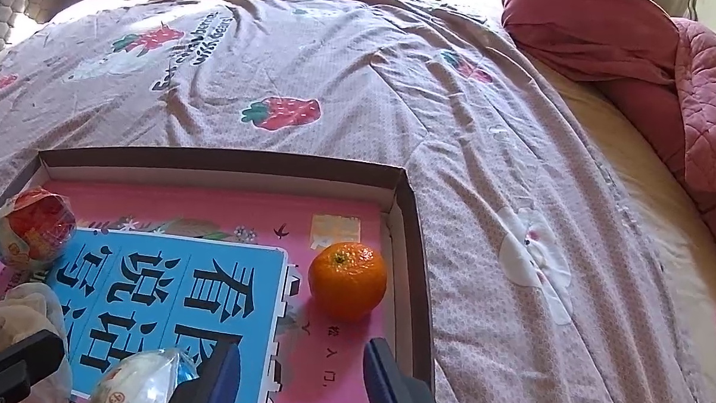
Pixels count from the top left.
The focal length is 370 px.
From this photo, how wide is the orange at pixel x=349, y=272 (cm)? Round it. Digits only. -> 4
